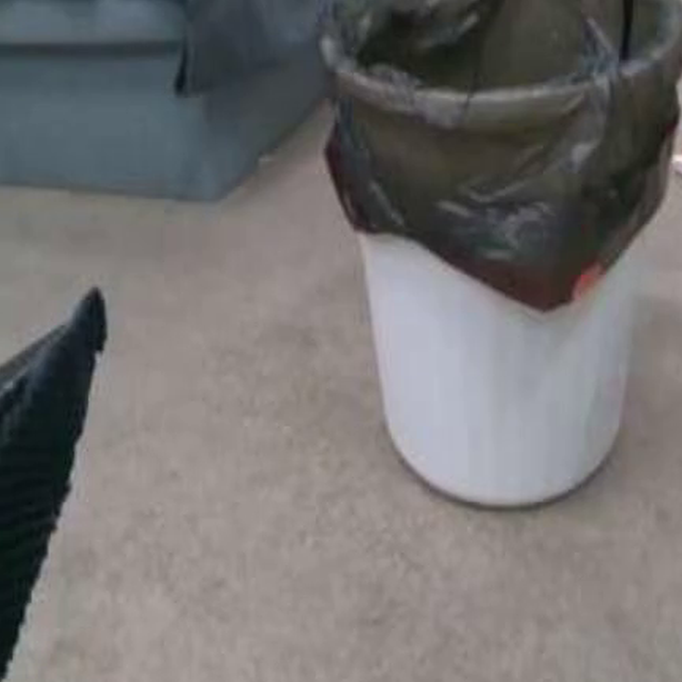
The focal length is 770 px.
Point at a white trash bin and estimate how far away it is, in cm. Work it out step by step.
Location: (504, 392)
Edge pixels: (378, 368), (626, 378)
Span in the image = √((626 − 378)² + (378 − 368)²) = 248 px
True span ≈ 19.3 cm
Depth = focal length × true span / span in the image = 770 × 19.3 / 248 = 59.9 cm
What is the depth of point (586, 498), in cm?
60.8
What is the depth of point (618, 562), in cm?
55.7
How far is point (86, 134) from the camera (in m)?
1.186
